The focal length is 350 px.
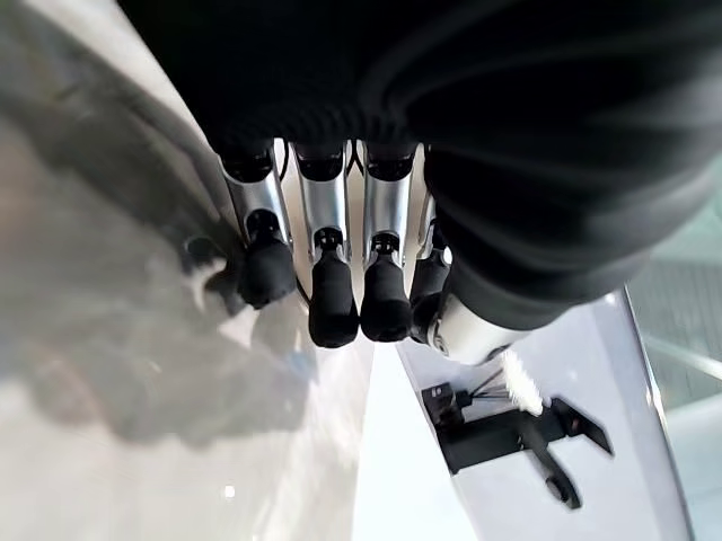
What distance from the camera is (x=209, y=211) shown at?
91 millimetres

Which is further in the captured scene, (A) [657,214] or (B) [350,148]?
(B) [350,148]

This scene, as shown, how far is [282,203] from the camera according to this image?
0.126m

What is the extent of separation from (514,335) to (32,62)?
118mm

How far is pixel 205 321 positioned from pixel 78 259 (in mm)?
35

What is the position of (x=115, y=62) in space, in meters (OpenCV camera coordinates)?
(-0.058, -0.052, 0.081)

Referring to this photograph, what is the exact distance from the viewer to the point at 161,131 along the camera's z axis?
7.3 cm

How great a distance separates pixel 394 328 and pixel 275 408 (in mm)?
50

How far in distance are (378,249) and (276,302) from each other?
4.5cm

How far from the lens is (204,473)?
0.243 ft

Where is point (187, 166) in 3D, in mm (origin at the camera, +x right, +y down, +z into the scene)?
(-41, -28, 80)

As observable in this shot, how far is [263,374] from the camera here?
0.375ft

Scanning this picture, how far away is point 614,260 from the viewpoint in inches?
2.40

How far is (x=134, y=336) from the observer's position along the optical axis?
6.2 centimetres

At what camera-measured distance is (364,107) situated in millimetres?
55

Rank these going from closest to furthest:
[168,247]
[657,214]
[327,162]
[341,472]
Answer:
[657,214] → [168,247] → [327,162] → [341,472]

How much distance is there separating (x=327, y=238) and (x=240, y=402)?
0.071 m

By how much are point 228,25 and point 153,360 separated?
0.056 meters

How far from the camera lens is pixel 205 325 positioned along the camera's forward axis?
8.6 cm

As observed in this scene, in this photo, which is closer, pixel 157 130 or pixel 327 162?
pixel 157 130

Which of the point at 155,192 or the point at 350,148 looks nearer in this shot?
the point at 155,192

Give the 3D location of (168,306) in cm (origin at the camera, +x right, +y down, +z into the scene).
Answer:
(-4.2, 0.3, 7.5)

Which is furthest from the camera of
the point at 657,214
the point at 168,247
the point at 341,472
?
the point at 341,472
